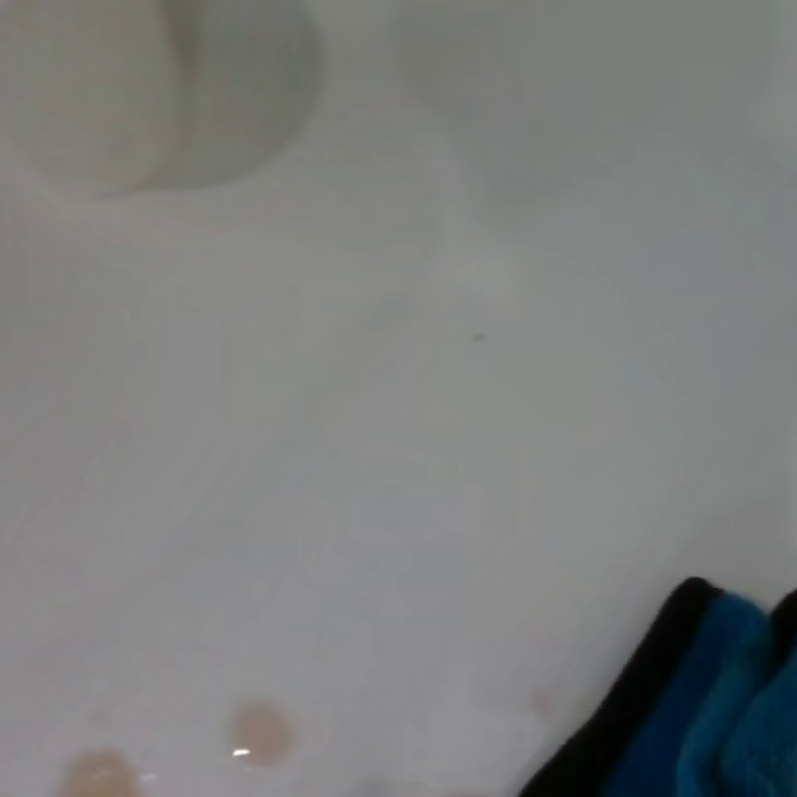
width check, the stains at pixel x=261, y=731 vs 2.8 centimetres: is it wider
Nope
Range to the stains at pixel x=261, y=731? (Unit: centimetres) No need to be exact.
Looks like 23 centimetres.
